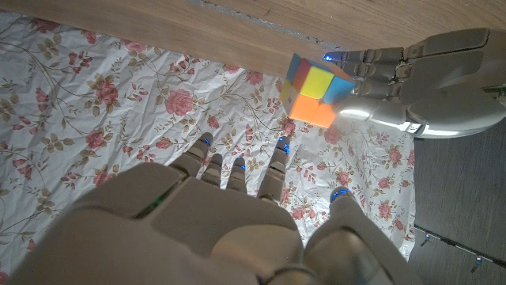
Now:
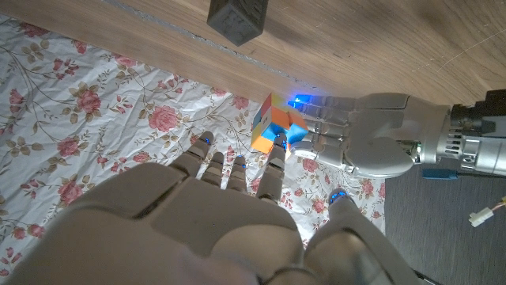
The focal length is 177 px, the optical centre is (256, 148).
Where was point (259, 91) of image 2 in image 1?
[274, 61]
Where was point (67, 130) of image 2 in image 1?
[92, 123]
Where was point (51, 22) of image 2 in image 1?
[59, 12]
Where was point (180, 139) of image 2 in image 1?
[198, 122]
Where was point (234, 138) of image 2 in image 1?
[251, 115]
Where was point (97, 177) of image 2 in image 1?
[125, 166]
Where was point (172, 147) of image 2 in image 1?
[191, 131]
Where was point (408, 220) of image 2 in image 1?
[437, 187]
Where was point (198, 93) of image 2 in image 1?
[210, 72]
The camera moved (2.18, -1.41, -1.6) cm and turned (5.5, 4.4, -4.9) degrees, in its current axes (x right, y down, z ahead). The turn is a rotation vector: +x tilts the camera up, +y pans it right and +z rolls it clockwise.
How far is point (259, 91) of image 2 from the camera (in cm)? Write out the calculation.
Match in image 1: (274, 61)
Lens distortion: small, but non-square pixels can throw off triangulation
Depth ≈ 56.8 cm
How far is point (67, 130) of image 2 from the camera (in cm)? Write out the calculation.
Match in image 1: (92, 123)
Lens distortion: small
Without the rotation = (92, 123) rotated by (-5.5, -4.4, 4.9) degrees = (70, 123)
Parallax in y = 123 - 130 = -7 px, too small to triangulate
Depth ≈ 48.0 cm
